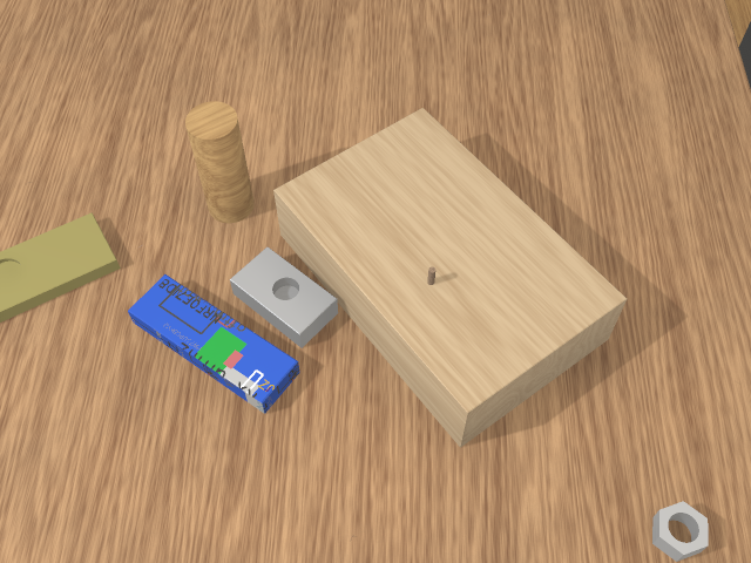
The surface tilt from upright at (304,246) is 0°.
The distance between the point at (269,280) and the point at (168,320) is 67 mm.
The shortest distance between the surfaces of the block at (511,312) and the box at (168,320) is 48 mm.
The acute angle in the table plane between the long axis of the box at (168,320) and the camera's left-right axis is 36°.
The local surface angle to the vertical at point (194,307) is 90°.
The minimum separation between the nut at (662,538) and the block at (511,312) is 96 mm.
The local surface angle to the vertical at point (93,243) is 90°.
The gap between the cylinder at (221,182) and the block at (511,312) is 29 mm.
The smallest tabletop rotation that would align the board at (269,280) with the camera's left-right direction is 41°.
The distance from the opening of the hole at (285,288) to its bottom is 9 mm.
